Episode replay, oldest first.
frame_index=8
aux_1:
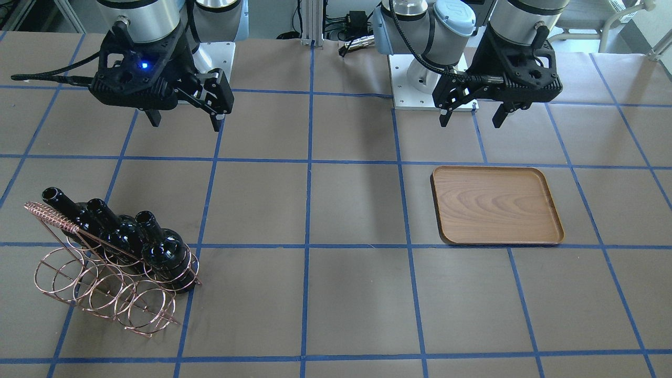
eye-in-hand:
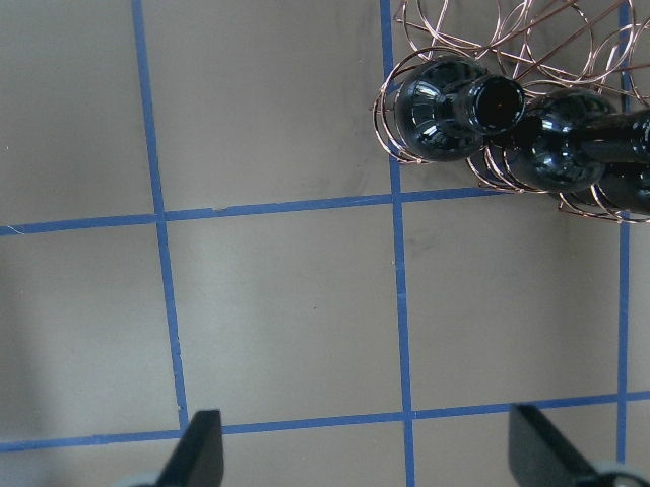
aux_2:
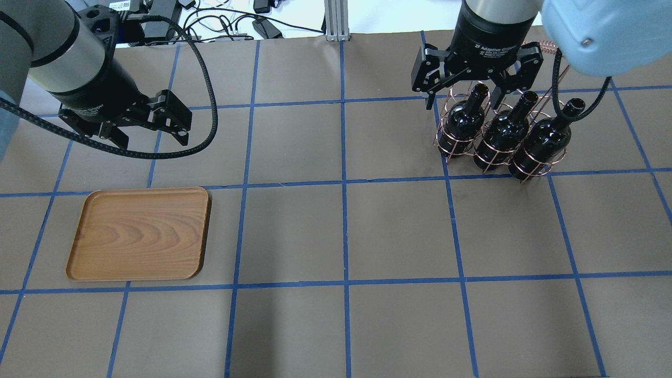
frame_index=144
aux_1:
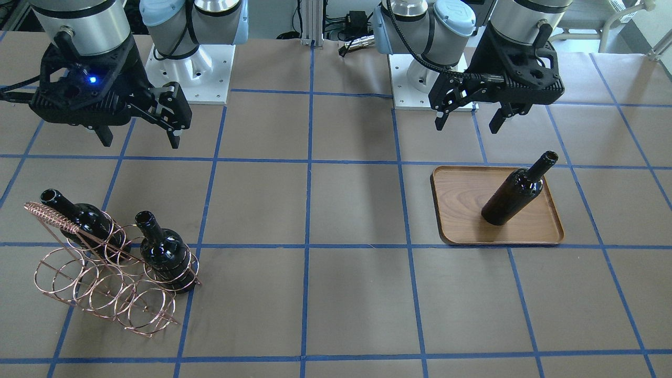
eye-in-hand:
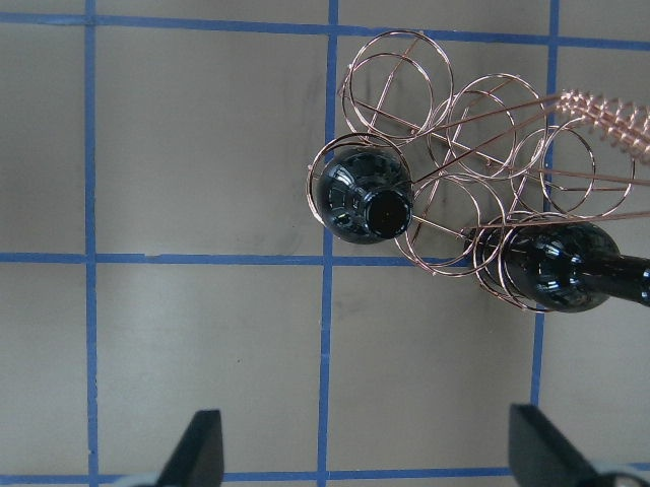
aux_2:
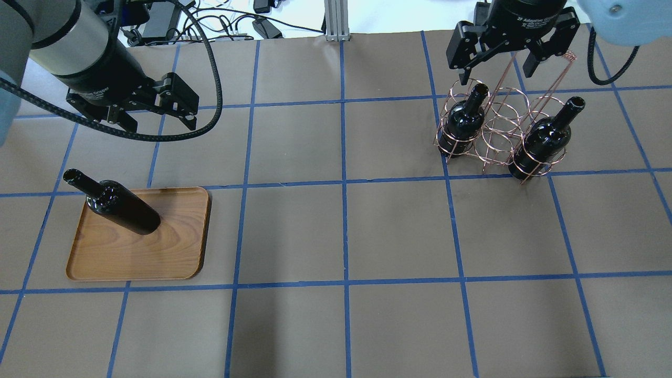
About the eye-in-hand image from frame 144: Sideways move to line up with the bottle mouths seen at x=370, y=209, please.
To line the gripper up with the bottle mouths seen at x=370, y=209, it needs to move 10mm right.
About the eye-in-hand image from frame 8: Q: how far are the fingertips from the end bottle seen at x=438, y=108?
Distance from the claw tips to the end bottle seen at x=438, y=108 is estimated at 206mm.
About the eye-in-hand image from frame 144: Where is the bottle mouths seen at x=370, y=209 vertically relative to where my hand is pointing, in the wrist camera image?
The vertical component of the bottle mouths seen at x=370, y=209's offset from the gripper axis, in the wrist image, is 68mm up.
